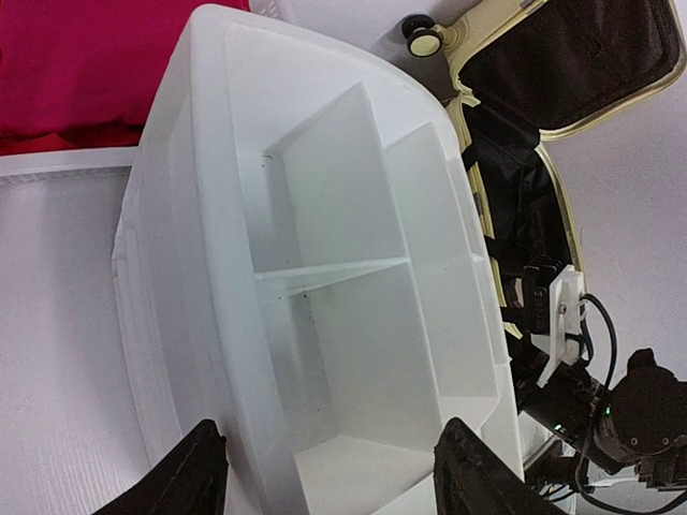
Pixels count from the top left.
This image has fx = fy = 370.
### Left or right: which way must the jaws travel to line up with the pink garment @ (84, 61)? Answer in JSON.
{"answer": "left"}

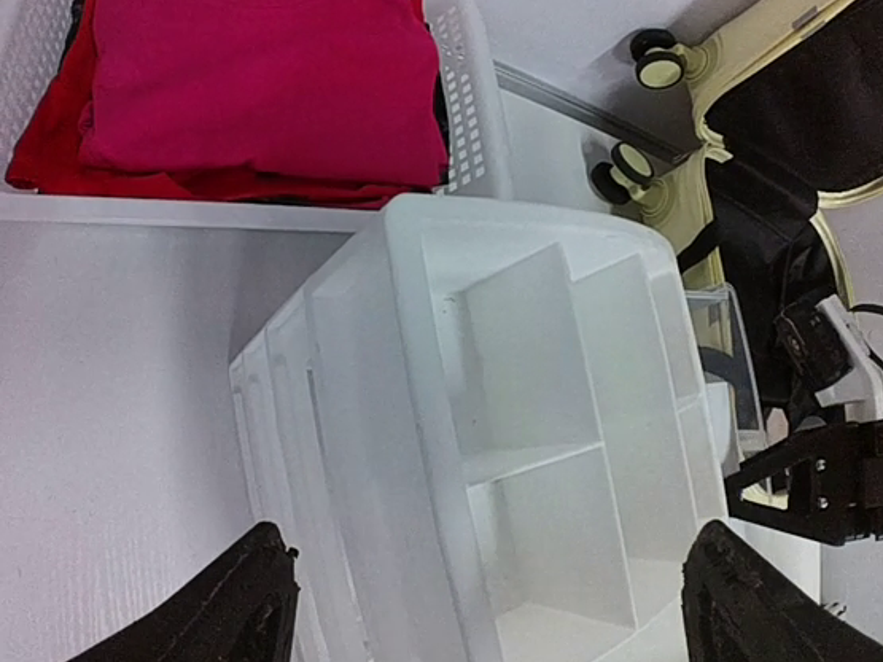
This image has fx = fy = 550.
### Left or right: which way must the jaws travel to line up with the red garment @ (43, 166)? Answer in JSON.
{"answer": "left"}

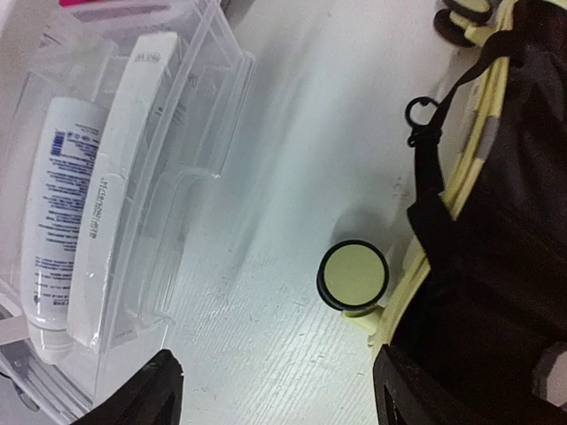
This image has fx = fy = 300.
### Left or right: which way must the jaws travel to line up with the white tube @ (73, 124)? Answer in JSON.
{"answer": "left"}

